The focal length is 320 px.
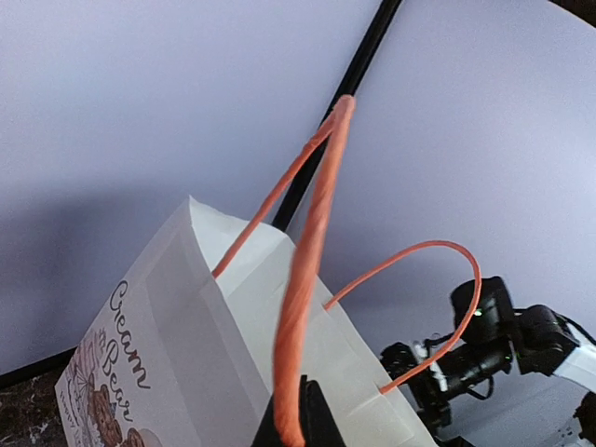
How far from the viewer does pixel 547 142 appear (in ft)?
1.528

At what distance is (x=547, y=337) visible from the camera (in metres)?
0.263

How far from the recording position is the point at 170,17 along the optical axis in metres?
0.290

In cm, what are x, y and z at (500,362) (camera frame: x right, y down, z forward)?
(25.4, 16.6, 30.3)

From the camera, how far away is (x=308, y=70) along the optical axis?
0.544 metres

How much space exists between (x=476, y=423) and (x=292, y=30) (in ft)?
3.107

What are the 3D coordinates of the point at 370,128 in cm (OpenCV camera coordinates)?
(17.6, -21.2, 66.6)

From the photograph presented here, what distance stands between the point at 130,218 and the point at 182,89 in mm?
199

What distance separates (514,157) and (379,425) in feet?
1.815

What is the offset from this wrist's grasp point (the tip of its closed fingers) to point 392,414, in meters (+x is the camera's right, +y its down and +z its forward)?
(0.078, 0.095, 0.119)

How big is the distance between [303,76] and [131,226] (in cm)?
39.4

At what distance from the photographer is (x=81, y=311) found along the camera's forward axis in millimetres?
437

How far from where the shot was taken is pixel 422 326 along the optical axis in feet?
2.166

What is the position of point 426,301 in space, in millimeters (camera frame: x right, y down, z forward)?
(301, 168, 647)

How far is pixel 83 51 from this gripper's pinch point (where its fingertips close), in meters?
0.341

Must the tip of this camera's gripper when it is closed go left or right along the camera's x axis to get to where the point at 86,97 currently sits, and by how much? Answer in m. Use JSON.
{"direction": "left", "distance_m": 0.220}

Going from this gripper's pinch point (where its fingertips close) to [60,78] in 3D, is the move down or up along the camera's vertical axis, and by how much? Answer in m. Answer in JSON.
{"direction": "up", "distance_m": 0.199}

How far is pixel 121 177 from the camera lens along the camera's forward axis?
0.378 m

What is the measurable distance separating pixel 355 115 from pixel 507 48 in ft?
1.227

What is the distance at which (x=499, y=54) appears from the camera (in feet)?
1.587

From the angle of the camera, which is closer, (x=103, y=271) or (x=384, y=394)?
(x=384, y=394)

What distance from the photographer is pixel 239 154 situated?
547 mm

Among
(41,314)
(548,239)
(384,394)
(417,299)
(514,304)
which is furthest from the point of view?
(417,299)

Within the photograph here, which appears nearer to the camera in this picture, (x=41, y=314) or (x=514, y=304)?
(x=41, y=314)

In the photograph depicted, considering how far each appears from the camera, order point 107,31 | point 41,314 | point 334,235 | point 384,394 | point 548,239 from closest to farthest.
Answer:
point 384,394 → point 107,31 → point 41,314 → point 548,239 → point 334,235

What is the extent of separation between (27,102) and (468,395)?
947 millimetres

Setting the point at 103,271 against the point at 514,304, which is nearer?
the point at 103,271
